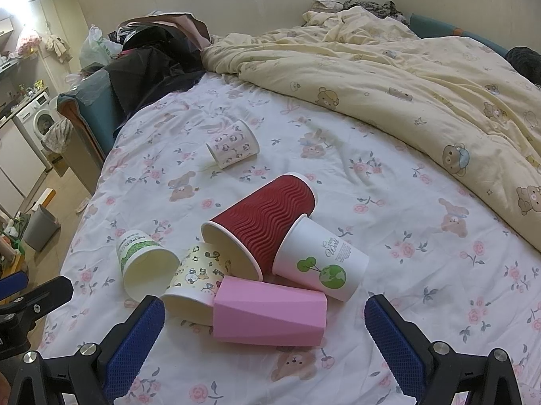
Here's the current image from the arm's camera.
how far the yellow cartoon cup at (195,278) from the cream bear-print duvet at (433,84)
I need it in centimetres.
63.4 centimetres

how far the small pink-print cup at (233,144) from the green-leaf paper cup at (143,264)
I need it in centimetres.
23.5 centimetres

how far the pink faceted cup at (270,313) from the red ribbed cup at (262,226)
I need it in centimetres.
8.3 centimetres

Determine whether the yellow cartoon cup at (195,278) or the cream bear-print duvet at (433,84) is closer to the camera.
the yellow cartoon cup

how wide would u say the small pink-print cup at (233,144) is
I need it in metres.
0.076 metres

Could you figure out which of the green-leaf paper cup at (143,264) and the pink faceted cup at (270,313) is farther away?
the green-leaf paper cup

